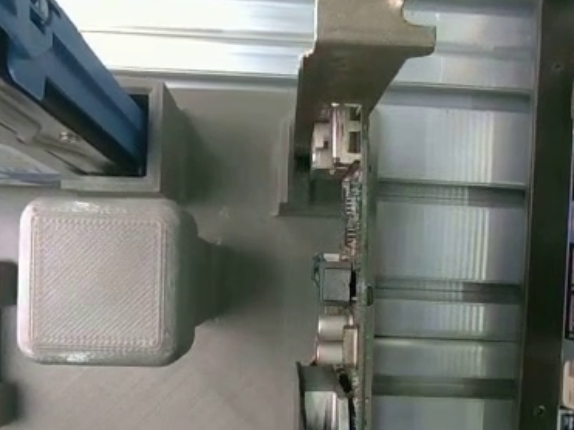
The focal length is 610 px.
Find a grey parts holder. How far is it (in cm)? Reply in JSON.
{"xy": [112, 276], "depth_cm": 10.2}
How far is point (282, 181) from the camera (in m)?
0.209
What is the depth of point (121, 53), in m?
0.247
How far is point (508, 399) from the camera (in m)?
0.253
